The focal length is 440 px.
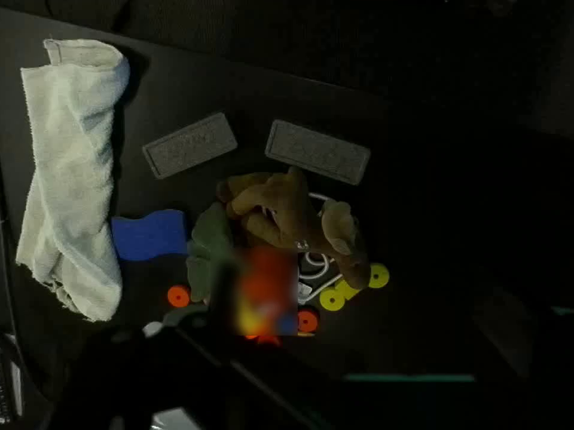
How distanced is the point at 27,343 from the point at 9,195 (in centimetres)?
27.1

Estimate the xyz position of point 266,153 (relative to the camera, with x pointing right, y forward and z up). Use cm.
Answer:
(-2.6, 56.1, 7.8)

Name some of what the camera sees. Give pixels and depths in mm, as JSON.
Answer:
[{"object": "green toy", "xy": [212, 233], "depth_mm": 587}, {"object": "blue block", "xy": [149, 235], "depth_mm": 636}, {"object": "brown plush toy", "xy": [288, 208], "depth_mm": 544}]

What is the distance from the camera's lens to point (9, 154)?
644 mm

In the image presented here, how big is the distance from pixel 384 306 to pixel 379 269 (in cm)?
6.1

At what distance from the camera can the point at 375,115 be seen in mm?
532

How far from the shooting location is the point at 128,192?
630mm

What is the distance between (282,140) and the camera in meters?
0.550

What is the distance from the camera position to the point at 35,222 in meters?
0.649

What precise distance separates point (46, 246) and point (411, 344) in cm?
55.5

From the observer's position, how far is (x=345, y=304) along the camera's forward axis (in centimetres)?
63.4

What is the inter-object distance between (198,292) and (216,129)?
0.728 feet

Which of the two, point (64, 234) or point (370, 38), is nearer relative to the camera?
point (64, 234)

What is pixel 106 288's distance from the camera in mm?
659

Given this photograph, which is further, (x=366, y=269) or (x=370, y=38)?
(x=370, y=38)

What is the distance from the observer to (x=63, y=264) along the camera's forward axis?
66.5cm

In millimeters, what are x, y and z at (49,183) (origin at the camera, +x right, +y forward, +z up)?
(-333, 606, 44)
